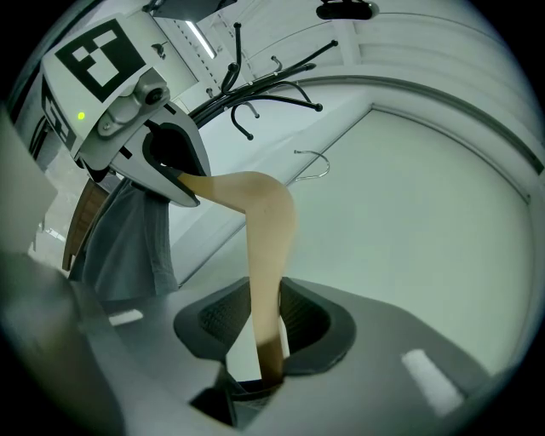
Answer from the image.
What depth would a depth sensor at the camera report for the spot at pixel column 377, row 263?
Roughly 13.7 in

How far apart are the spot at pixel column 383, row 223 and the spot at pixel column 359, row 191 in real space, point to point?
Roughly 7.0 in

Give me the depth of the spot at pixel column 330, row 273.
Roughly 15.7 in

